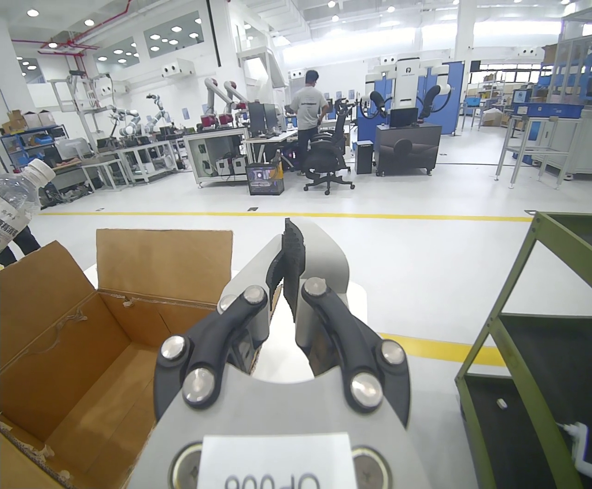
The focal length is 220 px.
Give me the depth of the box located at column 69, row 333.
Roughly 37.1 centimetres.

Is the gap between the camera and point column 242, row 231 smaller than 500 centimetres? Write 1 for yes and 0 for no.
1

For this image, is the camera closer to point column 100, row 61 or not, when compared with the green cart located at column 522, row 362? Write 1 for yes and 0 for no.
0

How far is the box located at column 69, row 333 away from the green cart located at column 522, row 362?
I'd say 97.7 centimetres.

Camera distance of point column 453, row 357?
That's 95.6 centimetres.

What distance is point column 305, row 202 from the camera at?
271.5 centimetres from the camera.

